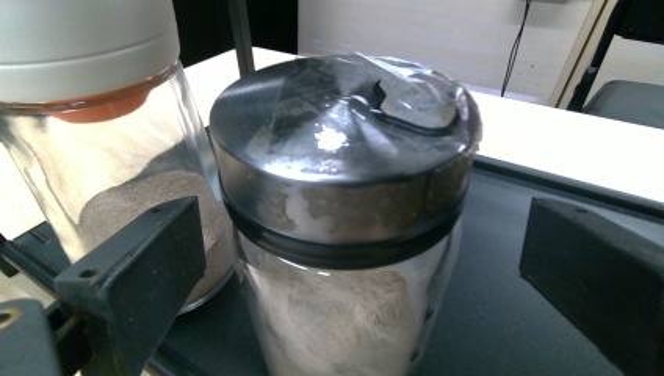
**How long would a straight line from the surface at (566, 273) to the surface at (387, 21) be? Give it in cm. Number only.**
168.6

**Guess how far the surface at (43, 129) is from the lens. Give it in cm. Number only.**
8.4

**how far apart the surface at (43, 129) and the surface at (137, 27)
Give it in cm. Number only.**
3.5

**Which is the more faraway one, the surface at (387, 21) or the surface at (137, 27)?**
surface at (387, 21)

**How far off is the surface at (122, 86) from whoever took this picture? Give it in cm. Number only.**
8.4

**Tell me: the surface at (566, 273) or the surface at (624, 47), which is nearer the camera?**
surface at (566, 273)

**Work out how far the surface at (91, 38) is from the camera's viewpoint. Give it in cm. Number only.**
7.5

